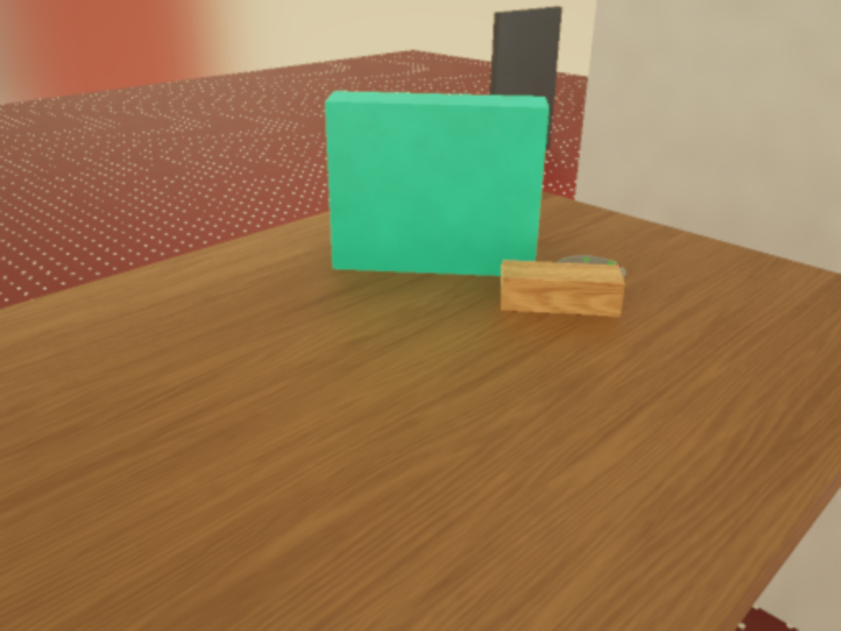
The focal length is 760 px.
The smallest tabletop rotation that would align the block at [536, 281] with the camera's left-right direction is 5 degrees.
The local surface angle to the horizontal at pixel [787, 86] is 90 degrees.
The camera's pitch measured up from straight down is 63 degrees.
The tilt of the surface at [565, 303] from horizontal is 90 degrees.
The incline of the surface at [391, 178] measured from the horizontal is 90 degrees.
